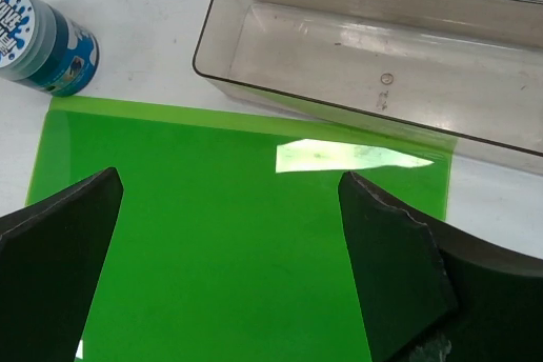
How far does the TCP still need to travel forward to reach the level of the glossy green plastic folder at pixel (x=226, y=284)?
Around 0.018 meters forward.
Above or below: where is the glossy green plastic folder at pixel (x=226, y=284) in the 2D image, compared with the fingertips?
The glossy green plastic folder at pixel (x=226, y=284) appears below the fingertips in the 2D image.
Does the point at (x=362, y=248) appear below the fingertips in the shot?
Yes.
